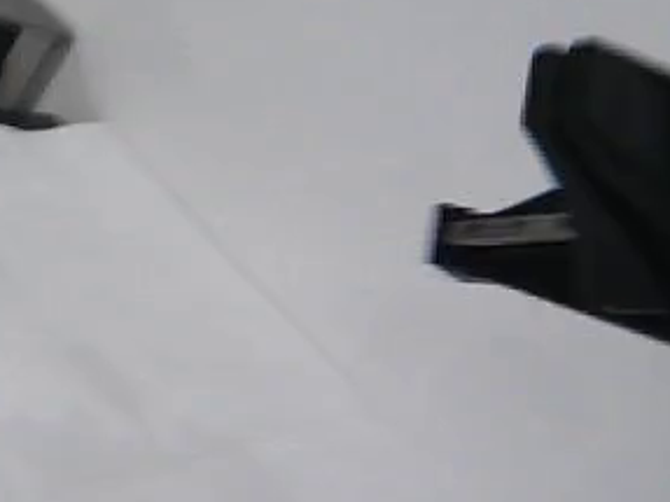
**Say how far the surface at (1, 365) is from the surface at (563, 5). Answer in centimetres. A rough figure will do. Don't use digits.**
Forty-one centimetres.

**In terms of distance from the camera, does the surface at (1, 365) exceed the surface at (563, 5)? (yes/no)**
No.

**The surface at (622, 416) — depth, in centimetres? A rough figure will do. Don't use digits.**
Seventy-four centimetres.

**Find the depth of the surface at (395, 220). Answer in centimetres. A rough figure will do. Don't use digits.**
Eighty-one centimetres.

